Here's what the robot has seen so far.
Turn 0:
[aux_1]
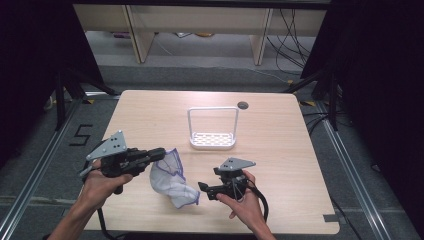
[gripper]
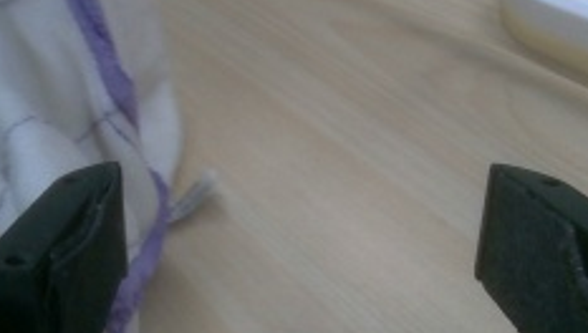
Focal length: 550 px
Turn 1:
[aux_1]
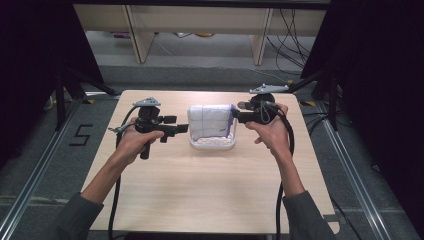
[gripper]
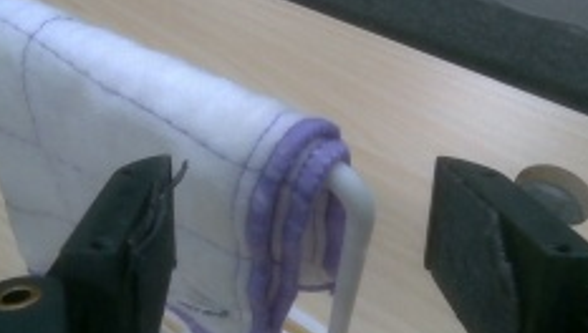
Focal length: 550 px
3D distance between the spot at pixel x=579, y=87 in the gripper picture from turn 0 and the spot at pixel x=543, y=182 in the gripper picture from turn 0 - 15.5 centimeters
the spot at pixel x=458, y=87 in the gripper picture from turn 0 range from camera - 23.4 centimeters
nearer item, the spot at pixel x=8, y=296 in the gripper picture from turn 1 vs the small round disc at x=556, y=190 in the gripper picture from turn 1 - The spot at pixel x=8, y=296 in the gripper picture from turn 1
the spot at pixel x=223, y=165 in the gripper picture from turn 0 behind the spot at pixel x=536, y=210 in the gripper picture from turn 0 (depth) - 13.8 centimeters
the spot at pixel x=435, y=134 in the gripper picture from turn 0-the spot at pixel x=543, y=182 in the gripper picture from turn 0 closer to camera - The spot at pixel x=543, y=182 in the gripper picture from turn 0
